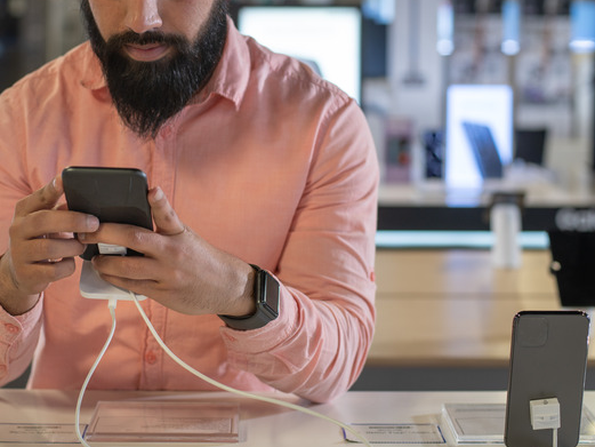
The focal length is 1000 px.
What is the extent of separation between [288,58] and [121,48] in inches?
13.0

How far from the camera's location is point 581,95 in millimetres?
8720

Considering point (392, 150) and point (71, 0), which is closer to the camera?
point (392, 150)

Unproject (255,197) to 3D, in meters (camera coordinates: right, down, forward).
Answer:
(-0.06, -0.04, 1.51)

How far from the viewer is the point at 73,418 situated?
1.33 m

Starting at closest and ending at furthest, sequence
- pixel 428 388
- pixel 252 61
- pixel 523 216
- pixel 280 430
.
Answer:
pixel 280 430 → pixel 252 61 → pixel 428 388 → pixel 523 216

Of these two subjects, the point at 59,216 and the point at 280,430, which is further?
the point at 280,430

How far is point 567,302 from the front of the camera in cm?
191

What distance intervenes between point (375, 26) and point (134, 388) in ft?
9.56

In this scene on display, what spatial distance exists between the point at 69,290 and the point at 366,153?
51cm

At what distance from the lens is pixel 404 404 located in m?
1.43

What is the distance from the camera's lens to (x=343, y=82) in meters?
3.63

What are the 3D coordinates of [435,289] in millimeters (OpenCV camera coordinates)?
(340, 163, 2474)

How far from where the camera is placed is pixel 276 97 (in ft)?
5.18

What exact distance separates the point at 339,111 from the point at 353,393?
44 cm

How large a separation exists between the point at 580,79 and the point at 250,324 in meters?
7.96

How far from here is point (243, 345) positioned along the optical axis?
1.29 m

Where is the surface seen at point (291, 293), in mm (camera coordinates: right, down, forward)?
(-8, 92, 1314)

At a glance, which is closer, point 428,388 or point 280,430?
point 280,430

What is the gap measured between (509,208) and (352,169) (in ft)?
3.79

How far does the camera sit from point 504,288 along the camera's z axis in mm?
2465

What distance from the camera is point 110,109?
155 centimetres

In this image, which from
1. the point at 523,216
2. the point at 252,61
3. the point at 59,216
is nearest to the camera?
the point at 59,216
